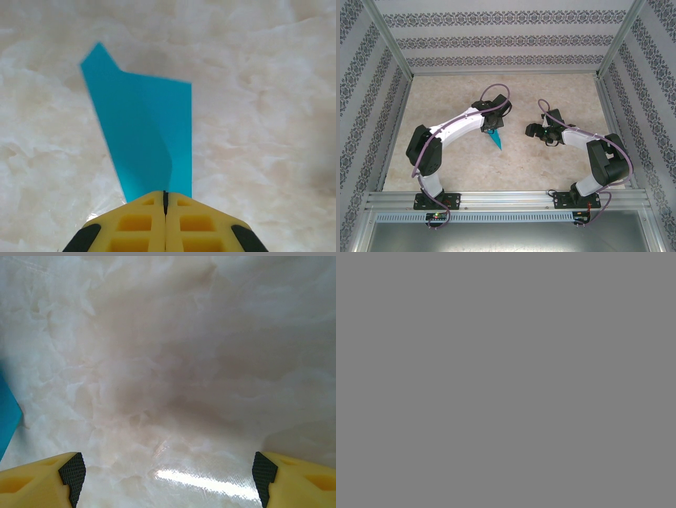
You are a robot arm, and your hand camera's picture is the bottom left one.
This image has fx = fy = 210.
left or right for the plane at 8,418 left
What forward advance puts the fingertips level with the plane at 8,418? 9.2 centimeters
